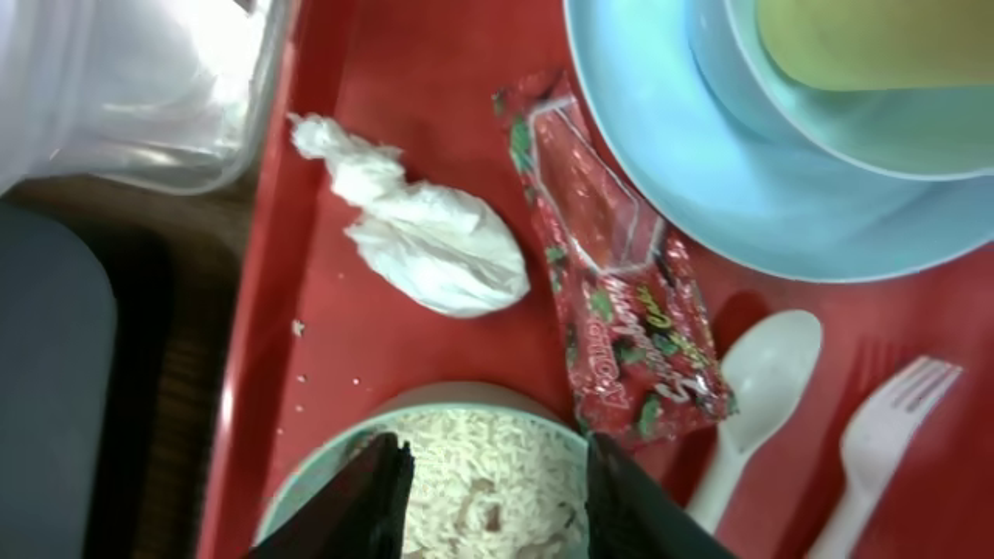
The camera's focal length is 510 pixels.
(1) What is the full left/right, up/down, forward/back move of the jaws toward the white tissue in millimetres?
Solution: 23 mm left, 18 mm up, 73 mm forward
